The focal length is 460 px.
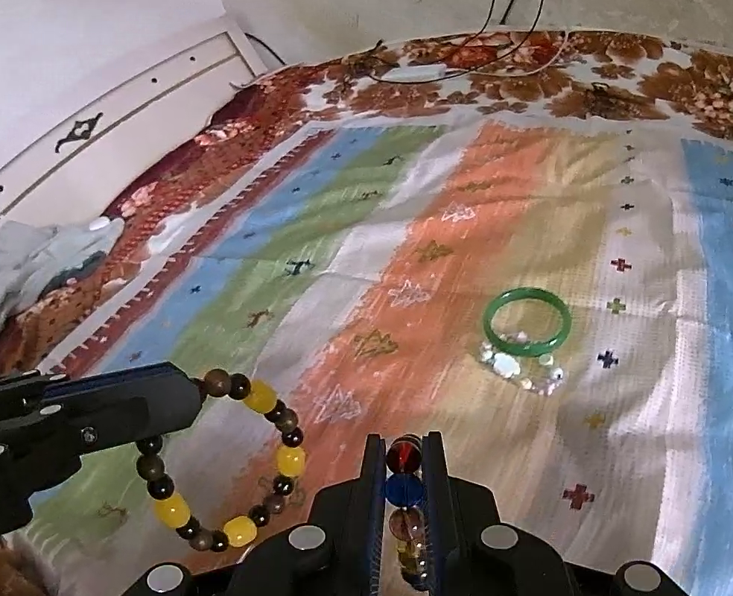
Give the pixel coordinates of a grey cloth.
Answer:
[18, 272]

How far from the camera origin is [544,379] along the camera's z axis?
1.038 feet

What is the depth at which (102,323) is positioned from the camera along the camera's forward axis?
55.9 cm

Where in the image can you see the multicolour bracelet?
(405, 492)

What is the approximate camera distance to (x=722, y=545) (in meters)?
0.178

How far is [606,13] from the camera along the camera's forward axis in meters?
0.763

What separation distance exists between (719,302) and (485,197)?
0.298m

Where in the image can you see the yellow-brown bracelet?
(234,473)

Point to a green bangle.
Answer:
(528, 324)

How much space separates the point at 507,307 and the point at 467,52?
2.635 ft

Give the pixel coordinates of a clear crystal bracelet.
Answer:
(521,369)

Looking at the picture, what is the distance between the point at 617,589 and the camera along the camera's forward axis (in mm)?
55

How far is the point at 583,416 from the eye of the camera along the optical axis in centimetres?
28.2

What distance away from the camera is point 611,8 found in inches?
29.44

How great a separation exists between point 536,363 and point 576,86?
65.3cm

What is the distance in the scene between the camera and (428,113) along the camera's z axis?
0.795m

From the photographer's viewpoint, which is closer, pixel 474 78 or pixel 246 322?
pixel 246 322

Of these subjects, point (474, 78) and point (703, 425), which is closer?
point (703, 425)

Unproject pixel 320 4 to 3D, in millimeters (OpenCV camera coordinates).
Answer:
(-144, -813, 1075)

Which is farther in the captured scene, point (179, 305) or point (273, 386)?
point (179, 305)

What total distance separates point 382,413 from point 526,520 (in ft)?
0.444

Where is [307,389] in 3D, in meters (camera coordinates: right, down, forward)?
(-0.049, 0.074, 0.371)
